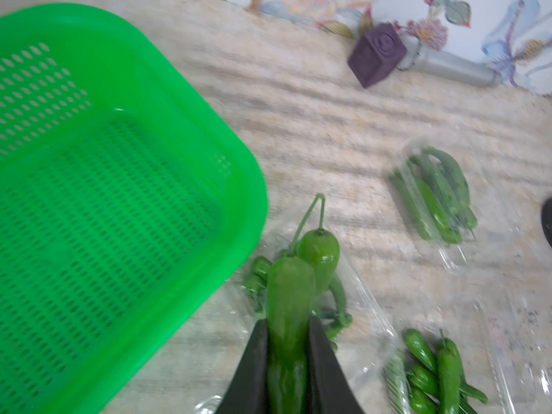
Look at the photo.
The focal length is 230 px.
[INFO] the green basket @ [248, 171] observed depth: 0.207 m
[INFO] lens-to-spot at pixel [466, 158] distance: 0.375 m
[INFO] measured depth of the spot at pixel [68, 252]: 0.250 m
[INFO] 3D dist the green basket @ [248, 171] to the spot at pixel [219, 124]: 0.048 m
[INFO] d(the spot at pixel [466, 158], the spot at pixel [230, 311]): 0.434 m
